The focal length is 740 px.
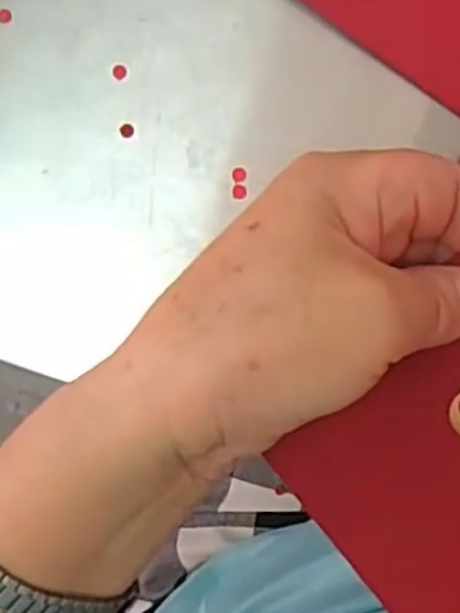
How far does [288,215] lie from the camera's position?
186 mm

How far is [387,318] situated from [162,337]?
54 mm

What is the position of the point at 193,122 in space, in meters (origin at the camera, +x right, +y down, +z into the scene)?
(-0.012, -0.064, 0.260)

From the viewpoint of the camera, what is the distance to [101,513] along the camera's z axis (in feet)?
0.63

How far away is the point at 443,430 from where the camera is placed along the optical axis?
23.2cm

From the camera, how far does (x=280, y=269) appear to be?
177mm

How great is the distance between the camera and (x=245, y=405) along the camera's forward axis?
173 mm

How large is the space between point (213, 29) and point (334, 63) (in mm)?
44

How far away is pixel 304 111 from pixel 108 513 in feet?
0.49

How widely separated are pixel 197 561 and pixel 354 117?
0.26 m

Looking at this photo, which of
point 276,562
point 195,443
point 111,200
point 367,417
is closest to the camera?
point 195,443

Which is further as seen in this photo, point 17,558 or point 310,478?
point 310,478

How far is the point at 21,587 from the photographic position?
197 mm

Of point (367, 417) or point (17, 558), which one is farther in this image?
point (367, 417)

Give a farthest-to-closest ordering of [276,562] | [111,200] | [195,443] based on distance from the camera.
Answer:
[276,562] > [111,200] > [195,443]

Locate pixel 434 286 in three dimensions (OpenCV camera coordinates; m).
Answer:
(0.055, -0.006, 0.198)

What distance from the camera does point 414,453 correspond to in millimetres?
236

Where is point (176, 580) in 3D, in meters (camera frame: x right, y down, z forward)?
(-0.029, 0.152, 0.412)

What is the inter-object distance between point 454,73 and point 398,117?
2.3 cm

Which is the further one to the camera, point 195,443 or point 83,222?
point 83,222

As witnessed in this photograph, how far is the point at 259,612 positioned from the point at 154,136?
0.724 feet

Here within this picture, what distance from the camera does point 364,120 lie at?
0.26m

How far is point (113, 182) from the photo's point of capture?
0.861 ft
